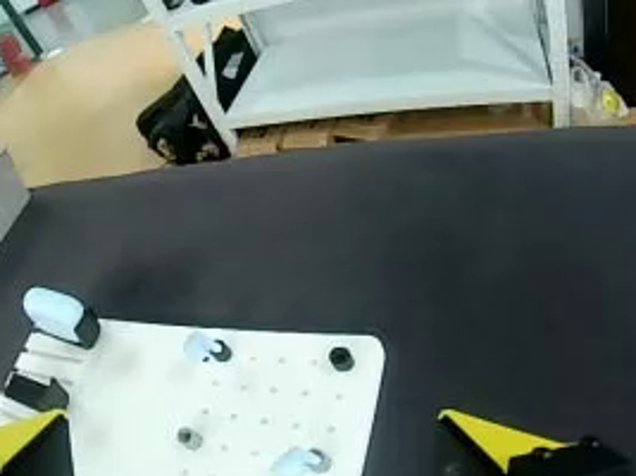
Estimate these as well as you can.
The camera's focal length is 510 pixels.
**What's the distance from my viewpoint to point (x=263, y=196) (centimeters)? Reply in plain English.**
Point (x=263, y=196) lies at roughly 41.3 centimeters from the camera.

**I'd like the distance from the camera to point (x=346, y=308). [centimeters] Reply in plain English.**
From where the picture was taken, point (x=346, y=308) is about 31.7 centimeters away.

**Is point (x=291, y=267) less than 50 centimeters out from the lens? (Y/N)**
Y

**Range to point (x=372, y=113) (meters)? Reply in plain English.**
Relative to the camera, point (x=372, y=113) sits at a depth of 1.556 meters.

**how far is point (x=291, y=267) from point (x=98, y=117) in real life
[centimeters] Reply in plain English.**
The Euclidean distance from point (x=98, y=117) to point (x=291, y=267) measures 247.9 centimeters.

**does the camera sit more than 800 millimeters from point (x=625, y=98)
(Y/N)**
Y

